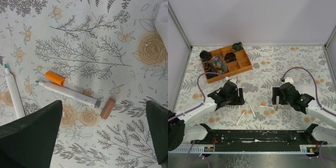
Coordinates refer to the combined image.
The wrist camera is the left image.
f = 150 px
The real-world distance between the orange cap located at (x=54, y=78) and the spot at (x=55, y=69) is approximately 1.6cm.
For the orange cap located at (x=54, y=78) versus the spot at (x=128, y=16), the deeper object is the orange cap located at (x=54, y=78).
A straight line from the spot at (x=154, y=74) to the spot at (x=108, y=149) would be 13.9cm long.
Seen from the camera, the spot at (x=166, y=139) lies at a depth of 9.3cm.
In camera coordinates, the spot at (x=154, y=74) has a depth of 20.3cm.
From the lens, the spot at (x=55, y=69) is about 25.2cm away.
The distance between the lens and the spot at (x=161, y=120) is 10.1cm.
